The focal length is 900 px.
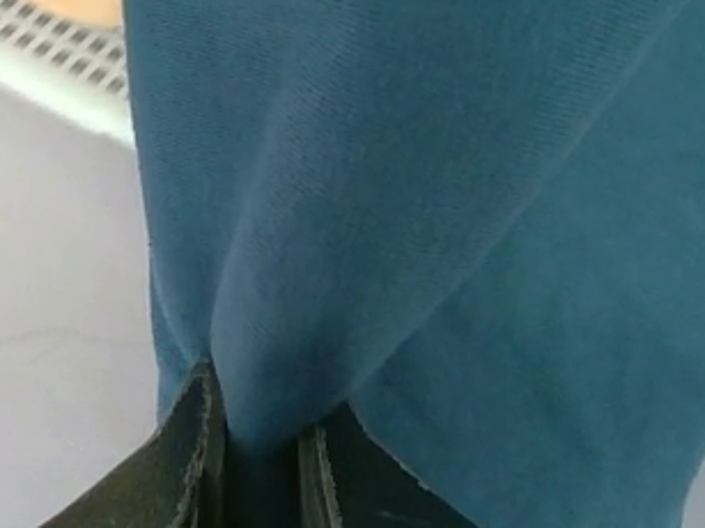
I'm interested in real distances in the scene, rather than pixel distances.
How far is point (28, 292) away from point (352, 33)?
0.988ft

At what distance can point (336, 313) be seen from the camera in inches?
4.46

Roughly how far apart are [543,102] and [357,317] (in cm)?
3.5

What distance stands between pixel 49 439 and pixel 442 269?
10.46 inches

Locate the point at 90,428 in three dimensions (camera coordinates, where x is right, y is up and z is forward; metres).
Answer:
(-0.102, -0.064, 0.344)

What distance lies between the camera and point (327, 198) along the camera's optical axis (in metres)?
0.11

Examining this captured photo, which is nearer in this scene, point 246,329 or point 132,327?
point 246,329

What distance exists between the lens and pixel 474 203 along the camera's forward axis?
113 mm

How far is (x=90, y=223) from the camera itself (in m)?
0.40

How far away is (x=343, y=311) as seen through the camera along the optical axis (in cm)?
11.3

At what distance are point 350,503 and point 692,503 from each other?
0.33m

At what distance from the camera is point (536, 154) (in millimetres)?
112

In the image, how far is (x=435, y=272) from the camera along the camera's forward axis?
115 mm

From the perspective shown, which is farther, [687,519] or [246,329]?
[687,519]

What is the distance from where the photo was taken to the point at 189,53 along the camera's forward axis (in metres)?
0.12

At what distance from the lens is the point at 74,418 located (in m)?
0.34

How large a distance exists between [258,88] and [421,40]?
0.02m

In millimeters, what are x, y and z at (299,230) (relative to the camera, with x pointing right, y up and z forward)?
(-7, 4, 111)

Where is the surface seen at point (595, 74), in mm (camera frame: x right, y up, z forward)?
(29, 23, 110)

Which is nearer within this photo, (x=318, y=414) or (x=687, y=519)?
(x=318, y=414)
